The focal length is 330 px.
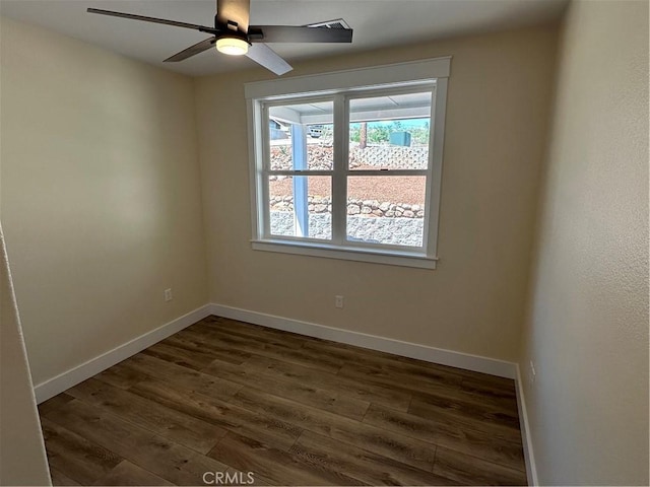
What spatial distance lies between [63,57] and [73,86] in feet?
0.61

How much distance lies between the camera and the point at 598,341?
1.01 meters

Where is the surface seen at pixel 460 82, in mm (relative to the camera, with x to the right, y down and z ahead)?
(974, -1157, 2393)

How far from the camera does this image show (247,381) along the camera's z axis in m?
2.57

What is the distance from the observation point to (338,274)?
3.08 meters

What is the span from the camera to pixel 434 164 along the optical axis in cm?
257

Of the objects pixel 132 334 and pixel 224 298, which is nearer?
pixel 132 334

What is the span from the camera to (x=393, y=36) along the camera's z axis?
2.33 m

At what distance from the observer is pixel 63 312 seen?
245cm

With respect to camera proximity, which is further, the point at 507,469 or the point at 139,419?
the point at 139,419

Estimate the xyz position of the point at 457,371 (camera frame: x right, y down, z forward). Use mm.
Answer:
(1074, 1041, 2697)

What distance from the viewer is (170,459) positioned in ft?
6.10

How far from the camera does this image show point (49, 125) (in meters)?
2.26

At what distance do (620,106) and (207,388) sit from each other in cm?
276

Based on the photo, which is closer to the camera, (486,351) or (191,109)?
(486,351)

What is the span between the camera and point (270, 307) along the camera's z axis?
3.47 metres

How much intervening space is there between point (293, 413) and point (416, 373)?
3.45 feet

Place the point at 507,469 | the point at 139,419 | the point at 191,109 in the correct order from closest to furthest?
the point at 507,469 → the point at 139,419 → the point at 191,109

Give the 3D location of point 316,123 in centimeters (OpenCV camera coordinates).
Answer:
(-8, -110, 305)

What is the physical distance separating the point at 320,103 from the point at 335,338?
2182 millimetres

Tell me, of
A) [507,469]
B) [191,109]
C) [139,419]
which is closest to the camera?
[507,469]

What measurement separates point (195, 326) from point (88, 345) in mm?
1021

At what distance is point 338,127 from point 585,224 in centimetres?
210
